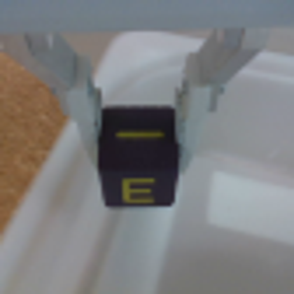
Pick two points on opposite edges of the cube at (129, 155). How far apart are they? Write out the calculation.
Physical span: about 3.6 cm
Edges: (99, 155), (176, 155)
Span in the image = 176 - 99 = 77 px
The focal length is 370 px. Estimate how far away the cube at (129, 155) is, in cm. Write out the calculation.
Distance = focal length * physical span / span in the image = 370 * 3.6 / 77 = 17.3 cm
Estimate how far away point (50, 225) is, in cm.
19.1
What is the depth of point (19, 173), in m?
0.31
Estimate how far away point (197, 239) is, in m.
0.27
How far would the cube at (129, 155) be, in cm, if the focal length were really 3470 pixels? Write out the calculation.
Distance = focal length * physical span / span in the image = 3470 * 3.6 / 77 = 162.2 cm
